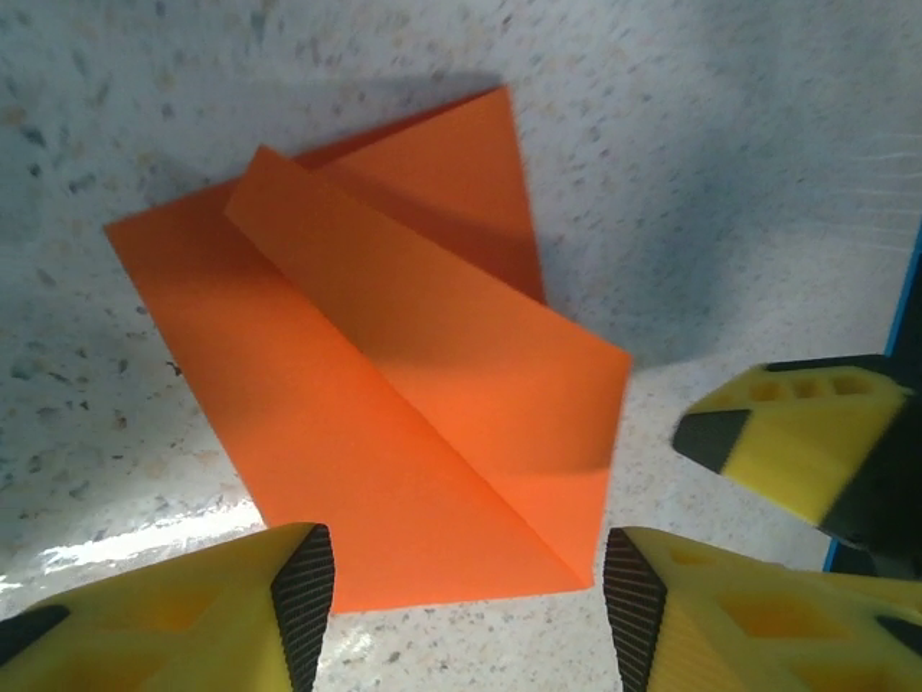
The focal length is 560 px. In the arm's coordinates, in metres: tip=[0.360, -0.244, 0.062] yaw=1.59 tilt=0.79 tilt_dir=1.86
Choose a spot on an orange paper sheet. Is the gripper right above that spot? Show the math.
Orange paper sheet: pixel (319, 374)
Spot straight below the gripper: (325, 456)
Error right in the picture ≈ 0.000 m
Error up in the picture ≈ 0.020 m
Picture right, in the arm's axes = (cos(yaw), sin(yaw)) = (cos(1.59), sin(1.59)) = (-0.019, 1.000)
Picture up, in the arm's axes = (-sin(yaw), cos(yaw)) = (-1.000, -0.019)
Move = error right · picture right + error up · picture up = 0.000 · (-0.019, 1.000) + 0.020 · (-1.000, -0.019) = (-0.020, 0.000) m
Goal = tip + move = (0.360, -0.244) + (-0.020, 0.000) = (0.340, -0.244) m
Length of the move = √((-0.020)² + 0.000²) = 0.02000 m
Lined up (within 0.02 m)? 0.02000 ≥ 0.02, so no
